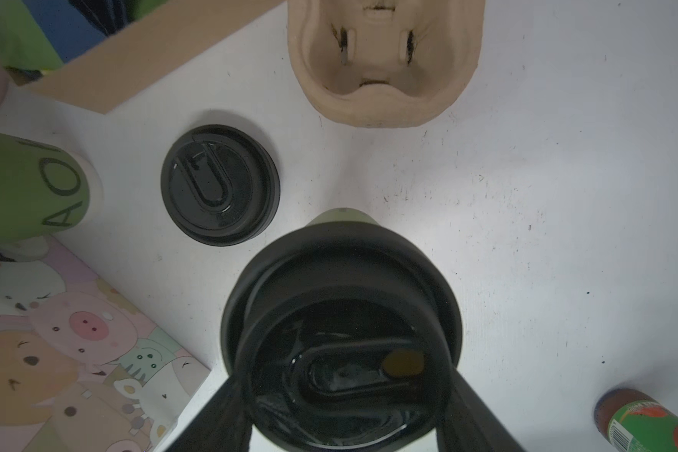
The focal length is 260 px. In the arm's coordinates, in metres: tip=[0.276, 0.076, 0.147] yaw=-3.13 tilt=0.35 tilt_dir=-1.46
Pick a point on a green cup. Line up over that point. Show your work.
Green cup: pixel (22, 190)
Spot straight below the gripper: (338, 378)
Offset right in the picture ~ -0.205 m
Offset up in the picture ~ 0.065 m
Picture right, in the arm's axes = (cos(yaw), sin(yaw)) = (cos(-3.13), sin(-3.13)) = (-1.000, -0.012)
Picture up, in the arm's axes = (-sin(yaw), cos(yaw)) = (0.012, -1.000)
Move = offset right * picture right + offset up * picture up = -0.205 * (-1.000, -0.012) + 0.065 * (0.012, -1.000) = (0.206, -0.063) m
Target = tip + move = (0.276, 0.076) + (0.206, -0.063) = (0.482, 0.013) m
Distance to move = sqrt(0.206**2 + (-0.063)**2) = 0.215 m
Already lined up (within 0.02 m)? 0.215 >= 0.02, so no
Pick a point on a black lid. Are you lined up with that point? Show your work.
Black lid: pixel (219, 171)
Spot straight below the gripper: (338, 378)
Offset right in the picture ~ -0.087 m
Offset up in the picture ~ 0.079 m
Picture right, in the arm's axes = (cos(yaw), sin(yaw)) = (cos(-3.13), sin(-3.13)) = (-1.000, -0.012)
Picture up, in the arm's axes = (-sin(yaw), cos(yaw)) = (0.012, -1.000)
Move = offset right * picture right + offset up * picture up = -0.087 * (-1.000, -0.012) + 0.079 * (0.012, -1.000) = (0.088, -0.078) m
Target = tip + move = (0.276, 0.076) + (0.088, -0.078) = (0.364, -0.002) m
Distance to move = sqrt(0.088**2 + (-0.078)**2) = 0.118 m
Lined up (within 0.02 m)? 0.118 >= 0.02, so no
